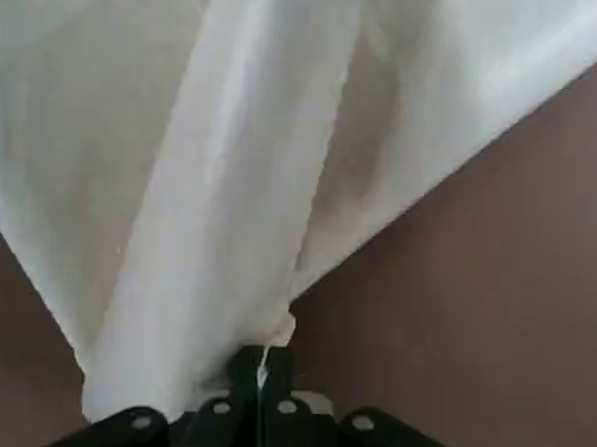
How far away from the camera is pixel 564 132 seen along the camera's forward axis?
24.4 cm

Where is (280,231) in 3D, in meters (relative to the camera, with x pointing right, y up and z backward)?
(-0.005, -0.002, -0.136)

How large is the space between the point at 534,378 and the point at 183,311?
247 mm

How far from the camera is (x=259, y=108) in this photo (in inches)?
4.55

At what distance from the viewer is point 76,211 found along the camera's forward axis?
168 millimetres

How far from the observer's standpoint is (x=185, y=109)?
0.408ft

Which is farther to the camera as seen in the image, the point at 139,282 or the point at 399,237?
the point at 399,237

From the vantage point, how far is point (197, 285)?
0.389 feet

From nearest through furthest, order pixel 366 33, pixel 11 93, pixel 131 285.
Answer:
pixel 131 285 < pixel 11 93 < pixel 366 33

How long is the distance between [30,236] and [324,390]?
171 millimetres

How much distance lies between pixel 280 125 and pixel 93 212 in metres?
0.089

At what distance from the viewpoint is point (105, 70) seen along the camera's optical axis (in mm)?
164

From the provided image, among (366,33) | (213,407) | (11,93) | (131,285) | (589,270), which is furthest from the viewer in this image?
(589,270)

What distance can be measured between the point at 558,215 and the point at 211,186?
0.218 m

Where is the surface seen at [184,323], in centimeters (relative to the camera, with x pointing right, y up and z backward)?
(-3.0, -2.6, -12.0)

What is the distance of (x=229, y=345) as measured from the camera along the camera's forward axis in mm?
135

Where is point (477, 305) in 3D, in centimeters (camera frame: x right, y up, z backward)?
(10.1, -4.6, -26.1)

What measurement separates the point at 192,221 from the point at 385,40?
123mm

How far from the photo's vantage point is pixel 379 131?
0.186 meters

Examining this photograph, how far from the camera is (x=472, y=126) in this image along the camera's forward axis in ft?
0.653

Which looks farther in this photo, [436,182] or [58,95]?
[436,182]

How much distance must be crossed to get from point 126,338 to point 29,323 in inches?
4.98
